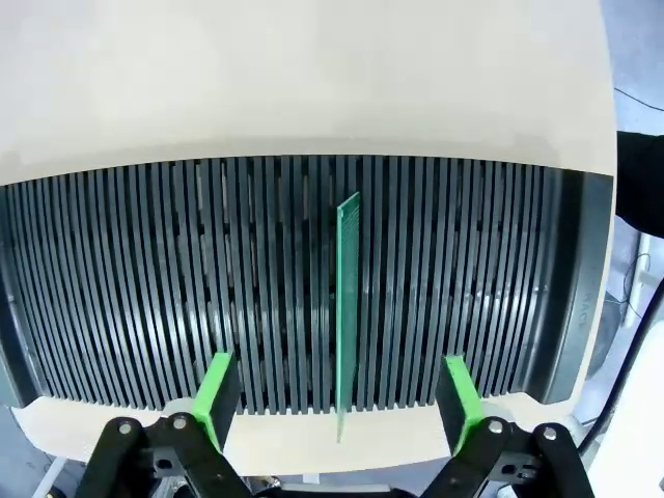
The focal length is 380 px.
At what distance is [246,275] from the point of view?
22.4 centimetres

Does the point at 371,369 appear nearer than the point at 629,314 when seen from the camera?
Yes

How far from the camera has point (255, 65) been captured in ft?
0.693

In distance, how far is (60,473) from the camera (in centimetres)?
139.6

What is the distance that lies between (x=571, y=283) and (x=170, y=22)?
326mm

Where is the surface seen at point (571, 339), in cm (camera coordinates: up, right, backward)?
(-5.9, 17.6, -22.9)

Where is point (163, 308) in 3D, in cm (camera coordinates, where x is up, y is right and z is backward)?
(-3.2, -11.1, -22.8)

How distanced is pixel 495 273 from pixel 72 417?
38.3 cm

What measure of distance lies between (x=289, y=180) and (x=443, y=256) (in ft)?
0.354

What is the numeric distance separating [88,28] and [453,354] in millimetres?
358

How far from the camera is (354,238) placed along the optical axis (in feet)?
0.710

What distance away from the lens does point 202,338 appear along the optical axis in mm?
232

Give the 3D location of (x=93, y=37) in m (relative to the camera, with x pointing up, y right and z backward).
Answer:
(0.159, -0.170, -0.192)

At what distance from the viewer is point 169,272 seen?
0.730 feet

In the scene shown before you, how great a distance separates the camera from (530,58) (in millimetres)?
219

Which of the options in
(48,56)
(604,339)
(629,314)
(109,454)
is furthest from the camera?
(629,314)

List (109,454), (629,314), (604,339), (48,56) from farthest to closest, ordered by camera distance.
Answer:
(629,314) → (604,339) → (48,56) → (109,454)

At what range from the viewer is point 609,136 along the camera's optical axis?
237mm

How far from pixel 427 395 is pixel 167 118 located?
0.268 meters

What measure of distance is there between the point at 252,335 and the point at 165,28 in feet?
0.708

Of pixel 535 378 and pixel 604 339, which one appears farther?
pixel 604 339

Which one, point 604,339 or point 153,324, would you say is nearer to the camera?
point 153,324

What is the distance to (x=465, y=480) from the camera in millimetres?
70
